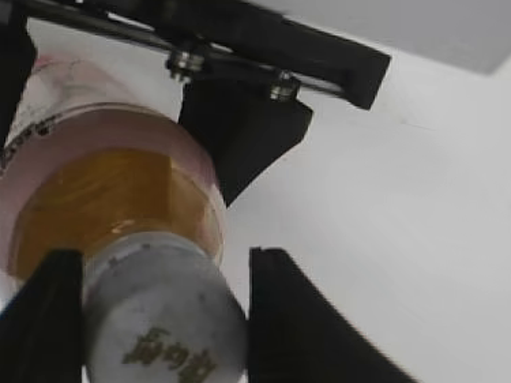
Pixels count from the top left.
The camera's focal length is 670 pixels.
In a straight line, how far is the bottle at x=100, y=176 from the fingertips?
The Euclidean distance from the gripper fingertips to the bottle at x=100, y=176 is 3.3 cm.
